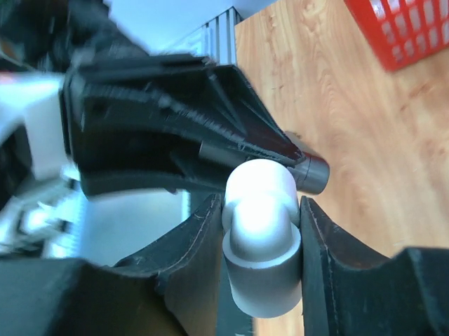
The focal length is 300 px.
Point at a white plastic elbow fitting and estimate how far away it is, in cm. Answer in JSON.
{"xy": [259, 215], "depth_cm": 12.2}
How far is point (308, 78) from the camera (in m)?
0.501
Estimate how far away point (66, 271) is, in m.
0.034
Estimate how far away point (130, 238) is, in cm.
59.3
